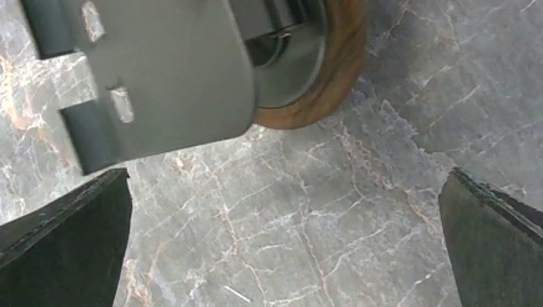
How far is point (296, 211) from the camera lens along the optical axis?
0.802 ft

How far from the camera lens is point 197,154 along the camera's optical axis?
10.52 inches

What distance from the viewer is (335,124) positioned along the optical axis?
0.24 metres

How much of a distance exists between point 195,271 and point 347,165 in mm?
90

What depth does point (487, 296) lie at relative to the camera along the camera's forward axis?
11.4 centimetres

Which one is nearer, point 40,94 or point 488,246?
point 488,246

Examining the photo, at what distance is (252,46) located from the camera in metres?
0.21

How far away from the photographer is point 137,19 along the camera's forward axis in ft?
0.51

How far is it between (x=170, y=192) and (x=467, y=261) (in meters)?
0.17

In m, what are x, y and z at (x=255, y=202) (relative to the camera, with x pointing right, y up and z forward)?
(-0.007, -0.022, 0.253)

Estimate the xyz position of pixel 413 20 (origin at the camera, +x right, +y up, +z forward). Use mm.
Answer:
(62, 58, 230)

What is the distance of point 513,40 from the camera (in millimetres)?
213

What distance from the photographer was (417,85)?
0.23 metres

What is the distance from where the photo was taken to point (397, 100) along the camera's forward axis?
9.07 inches

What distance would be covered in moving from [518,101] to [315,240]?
103mm

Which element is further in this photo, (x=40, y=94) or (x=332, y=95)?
(x=40, y=94)

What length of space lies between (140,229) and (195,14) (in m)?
0.17

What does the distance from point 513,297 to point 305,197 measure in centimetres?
14.6

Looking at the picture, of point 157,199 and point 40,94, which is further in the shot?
point 40,94

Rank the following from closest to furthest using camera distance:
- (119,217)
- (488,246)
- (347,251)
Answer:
(488,246) < (119,217) < (347,251)

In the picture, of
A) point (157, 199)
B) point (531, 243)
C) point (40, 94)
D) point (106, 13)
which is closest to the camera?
point (531, 243)

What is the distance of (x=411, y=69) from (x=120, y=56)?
0.12 meters

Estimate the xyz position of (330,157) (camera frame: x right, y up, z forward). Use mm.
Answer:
(26, -2, 240)
